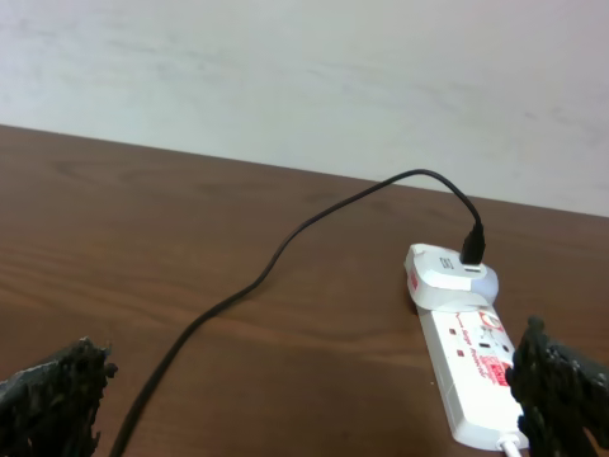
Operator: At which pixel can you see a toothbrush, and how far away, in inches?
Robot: I'd need a view that shows the toothbrush, and this one doesn't.
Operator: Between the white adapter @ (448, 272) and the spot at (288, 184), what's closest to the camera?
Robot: Going with the white adapter @ (448, 272).
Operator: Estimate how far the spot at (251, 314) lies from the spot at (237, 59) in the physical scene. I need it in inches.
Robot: Just about 14.4 inches.
